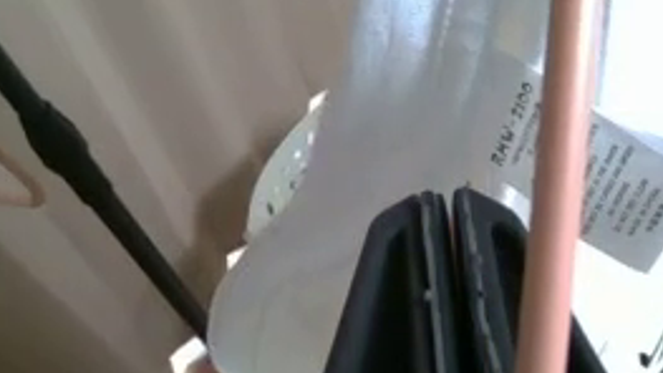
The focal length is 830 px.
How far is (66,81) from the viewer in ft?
3.444

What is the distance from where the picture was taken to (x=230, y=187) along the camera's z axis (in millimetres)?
1446

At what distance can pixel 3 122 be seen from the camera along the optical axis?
0.964 metres

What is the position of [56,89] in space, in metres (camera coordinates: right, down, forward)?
(-0.333, -0.116, 1.037)

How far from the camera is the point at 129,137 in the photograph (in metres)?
1.177

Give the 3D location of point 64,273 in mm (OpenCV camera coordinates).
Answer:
(-349, 116, 1092)

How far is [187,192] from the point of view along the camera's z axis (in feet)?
4.365

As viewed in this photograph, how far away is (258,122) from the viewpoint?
1485 millimetres

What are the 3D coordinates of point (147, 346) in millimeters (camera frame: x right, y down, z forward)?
(-289, 255, 1296)

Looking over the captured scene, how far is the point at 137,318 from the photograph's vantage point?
1.266 meters

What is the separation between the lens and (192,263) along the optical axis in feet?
4.527

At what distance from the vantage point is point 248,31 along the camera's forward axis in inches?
55.25
